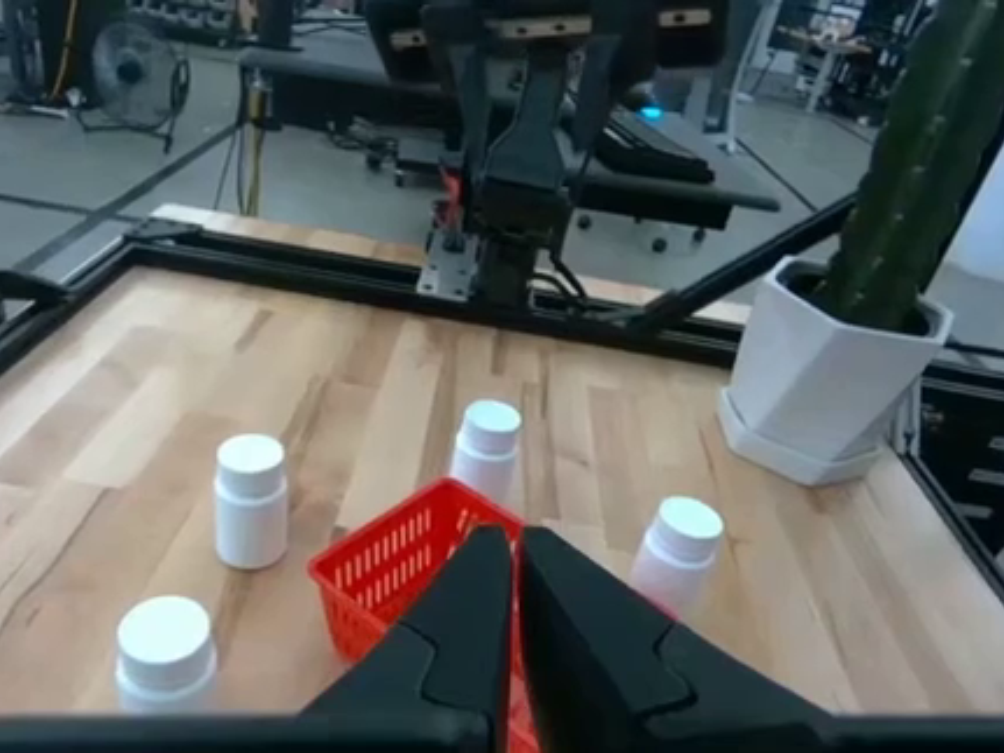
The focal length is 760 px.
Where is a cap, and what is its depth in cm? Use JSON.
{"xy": [250, 453], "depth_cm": 40.8}
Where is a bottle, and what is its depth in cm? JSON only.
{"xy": [168, 653], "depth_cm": 29.4}
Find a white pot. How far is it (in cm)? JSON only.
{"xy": [825, 371], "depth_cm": 53.7}
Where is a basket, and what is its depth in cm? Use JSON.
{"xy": [376, 569], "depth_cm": 40.4}
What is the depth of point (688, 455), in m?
0.60
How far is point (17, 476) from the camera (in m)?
0.47
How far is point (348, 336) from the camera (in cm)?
68.6
